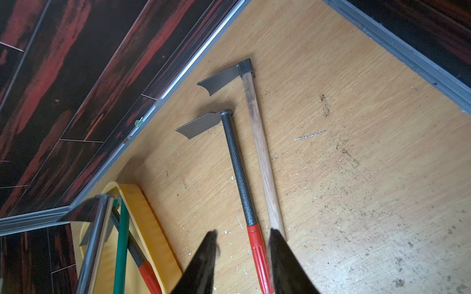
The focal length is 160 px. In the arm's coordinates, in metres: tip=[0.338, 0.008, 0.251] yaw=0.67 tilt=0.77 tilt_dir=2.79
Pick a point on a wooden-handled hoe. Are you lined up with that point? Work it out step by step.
Wooden-handled hoe: at (259, 142)
Where the gripper would land if lowered straight down: (298, 196)
Error right in the picture ≈ -0.066 m
Error up in the picture ≈ 0.098 m
Picture right, in the arm's axes = (cos(yaw), sin(yaw)) = (cos(0.67), sin(0.67)) = (0.784, 0.621)
Picture up, in the arm's axes = (-sin(yaw), cos(yaw)) = (-0.621, 0.784)
Move = error right · picture right + error up · picture up = -0.066 · (0.784, 0.621) + 0.098 · (-0.621, 0.784) = (-0.113, 0.036) m
New position = tip + move = (0.338, 0.008) + (-0.113, 0.036) = (0.225, 0.044) m
Distance to move = √((-0.113)² + 0.036²) = 0.119 m
Lined up (within 0.02 m)? 0.119 ≥ 0.02, so no
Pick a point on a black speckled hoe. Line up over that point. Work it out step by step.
Black speckled hoe: at (237, 163)
Where the gripper would land if lowered straight down: (298, 196)
Error right in the picture ≈ -0.116 m
Error up in the picture ≈ 0.060 m
Picture right, in the arm's axes = (cos(yaw), sin(yaw)) = (cos(0.67), sin(0.67)) = (0.784, 0.621)
Picture up, in the arm's axes = (-sin(yaw), cos(yaw)) = (-0.621, 0.784)
Move = error right · picture right + error up · picture up = -0.116 · (0.784, 0.621) + 0.060 · (-0.621, 0.784) = (-0.128, -0.025) m
New position = tip + move = (0.338, 0.008) + (-0.128, -0.025) = (0.210, -0.017) m
Distance to move = √((-0.128)² + (-0.025)²) = 0.130 m
Lined up before the move (within 0.02 m)? 0.130 ≥ 0.02, so no
